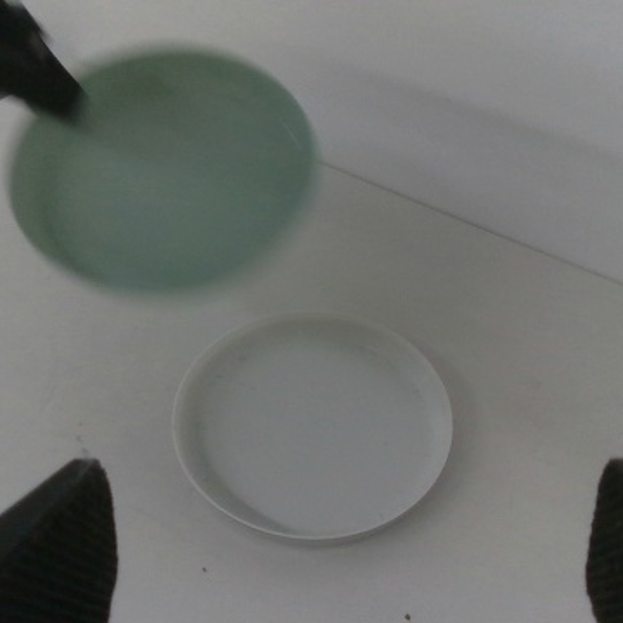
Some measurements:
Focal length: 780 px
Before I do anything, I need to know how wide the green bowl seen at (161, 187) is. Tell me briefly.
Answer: Somewhere near 18.4 cm.
